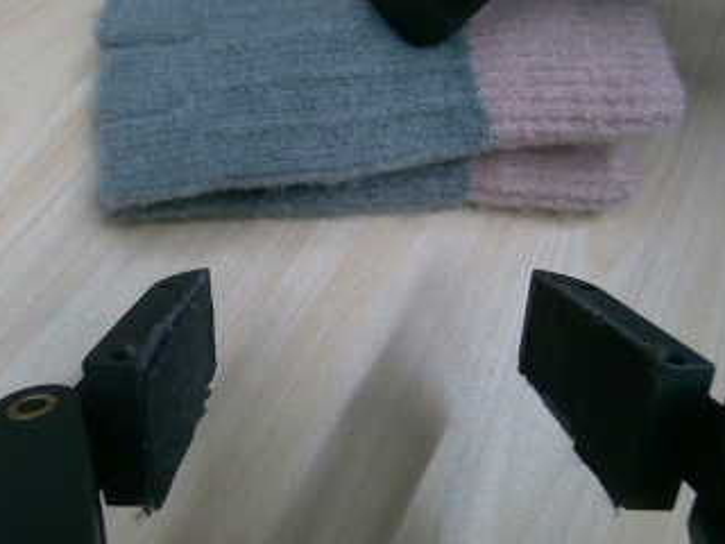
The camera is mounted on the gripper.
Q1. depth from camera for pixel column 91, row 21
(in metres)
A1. 0.147 m

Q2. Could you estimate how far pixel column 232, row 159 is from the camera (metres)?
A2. 0.122 m

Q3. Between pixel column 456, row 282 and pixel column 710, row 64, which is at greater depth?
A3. pixel column 710, row 64

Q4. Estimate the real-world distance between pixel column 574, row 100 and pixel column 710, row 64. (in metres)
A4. 0.119 m

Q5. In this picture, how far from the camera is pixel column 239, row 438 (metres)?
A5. 0.110 m

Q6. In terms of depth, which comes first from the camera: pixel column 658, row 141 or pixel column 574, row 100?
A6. pixel column 574, row 100

